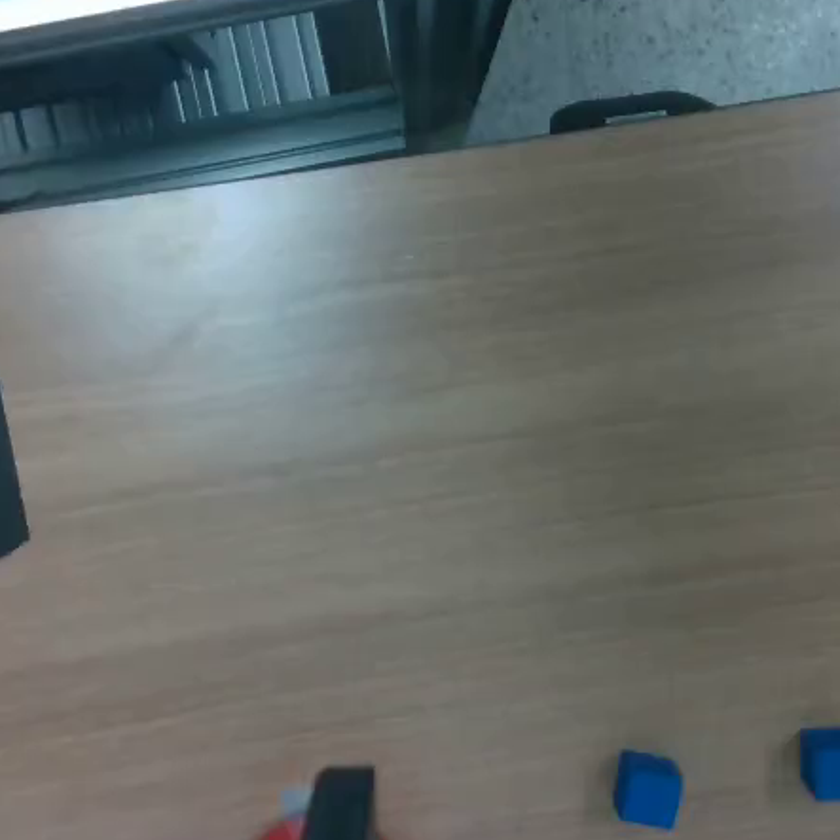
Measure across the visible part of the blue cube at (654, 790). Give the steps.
Physical size ~ 3.1 cm
Edge pixels: (616, 783), (681, 796)
Size in pixels = sqrt((681 - 616)**2 + (796 - 783)**2) = 66 px
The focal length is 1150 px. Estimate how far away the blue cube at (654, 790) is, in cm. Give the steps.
Depth = focal length * physical size / size in pixels = 1150 * 3.1 / 66 = 54.0 cm
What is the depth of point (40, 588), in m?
0.549
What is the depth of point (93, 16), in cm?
47.8
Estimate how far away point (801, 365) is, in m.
0.554
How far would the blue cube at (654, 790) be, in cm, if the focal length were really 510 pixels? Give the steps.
Depth = focal length * physical size / size in pixels = 510 * 3.1 / 66 = 24.0 cm
